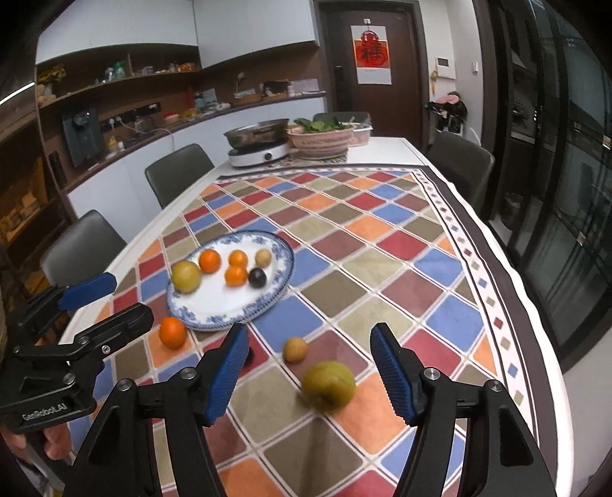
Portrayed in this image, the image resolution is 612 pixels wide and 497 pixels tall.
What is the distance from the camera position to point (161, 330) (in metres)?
0.249

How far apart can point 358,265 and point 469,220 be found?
27.8cm

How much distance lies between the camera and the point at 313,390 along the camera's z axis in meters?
0.178

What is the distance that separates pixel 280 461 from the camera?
6.23 inches

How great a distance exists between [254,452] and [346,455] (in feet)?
0.280

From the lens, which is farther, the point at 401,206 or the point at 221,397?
the point at 401,206

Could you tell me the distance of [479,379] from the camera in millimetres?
184

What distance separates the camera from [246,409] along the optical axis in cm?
20.2

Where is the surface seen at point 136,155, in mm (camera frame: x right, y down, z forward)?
(-934, -584, 915)

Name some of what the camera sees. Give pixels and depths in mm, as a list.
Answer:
- green pear (328, 385): 175 mm
- desk (382, 213): 451 mm
- plate (283, 275): 329 mm

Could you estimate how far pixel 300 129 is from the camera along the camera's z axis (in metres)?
0.806

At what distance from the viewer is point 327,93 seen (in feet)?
5.490

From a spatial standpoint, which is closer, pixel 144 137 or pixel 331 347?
pixel 331 347

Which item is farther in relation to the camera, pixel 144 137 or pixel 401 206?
pixel 144 137

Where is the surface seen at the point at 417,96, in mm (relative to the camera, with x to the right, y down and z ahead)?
(1048, -1622, 1691)

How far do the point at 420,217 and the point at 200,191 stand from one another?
668 millimetres

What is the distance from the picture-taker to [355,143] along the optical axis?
2.939 feet

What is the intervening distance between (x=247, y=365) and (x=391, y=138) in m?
1.159
